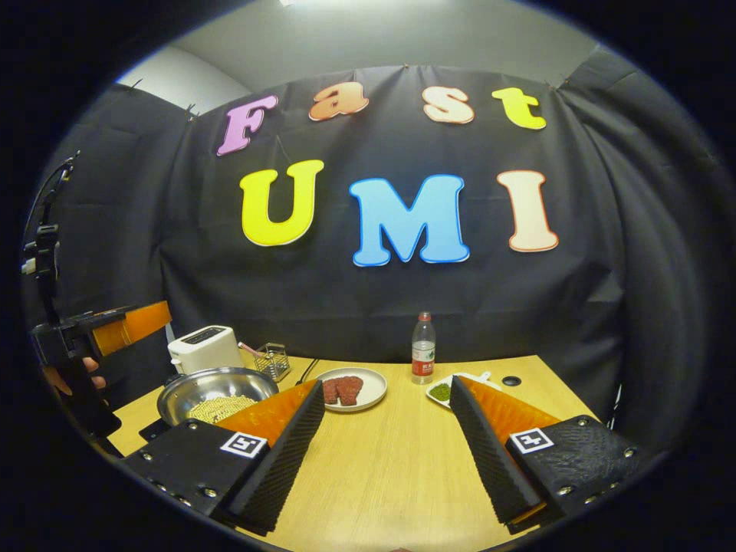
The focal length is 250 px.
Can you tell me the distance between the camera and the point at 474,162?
0.644 meters

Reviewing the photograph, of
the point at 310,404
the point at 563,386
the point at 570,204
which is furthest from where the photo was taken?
the point at 570,204

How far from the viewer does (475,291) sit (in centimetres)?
66.2

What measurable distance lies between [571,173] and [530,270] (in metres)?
0.445

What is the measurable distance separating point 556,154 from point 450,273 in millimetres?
647

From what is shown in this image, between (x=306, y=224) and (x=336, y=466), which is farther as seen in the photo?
(x=306, y=224)

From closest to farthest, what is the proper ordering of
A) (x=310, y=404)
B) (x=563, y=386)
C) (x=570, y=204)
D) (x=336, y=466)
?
(x=310, y=404) → (x=336, y=466) → (x=563, y=386) → (x=570, y=204)

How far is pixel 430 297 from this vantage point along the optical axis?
0.694m

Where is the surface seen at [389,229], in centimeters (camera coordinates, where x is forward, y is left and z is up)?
(70.7, -6.1, 15.5)

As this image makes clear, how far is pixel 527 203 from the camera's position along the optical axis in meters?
0.611

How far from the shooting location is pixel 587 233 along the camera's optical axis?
552 mm

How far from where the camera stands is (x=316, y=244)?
0.748 metres

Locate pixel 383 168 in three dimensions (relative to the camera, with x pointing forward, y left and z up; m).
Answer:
(0.697, -0.045, 0.381)

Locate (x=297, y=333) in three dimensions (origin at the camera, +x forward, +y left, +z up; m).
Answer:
(0.785, 0.242, -0.217)

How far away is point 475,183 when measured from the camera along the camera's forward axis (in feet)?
2.127

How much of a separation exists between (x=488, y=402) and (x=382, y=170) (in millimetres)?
746

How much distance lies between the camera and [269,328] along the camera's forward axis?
0.800 m

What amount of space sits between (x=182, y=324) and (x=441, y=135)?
1.286 m

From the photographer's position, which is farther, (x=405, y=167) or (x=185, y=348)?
(x=405, y=167)

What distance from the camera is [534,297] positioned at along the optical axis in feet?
2.011

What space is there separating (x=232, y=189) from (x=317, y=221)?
0.405 meters

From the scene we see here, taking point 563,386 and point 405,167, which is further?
point 405,167

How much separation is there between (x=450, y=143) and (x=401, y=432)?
90.4 cm
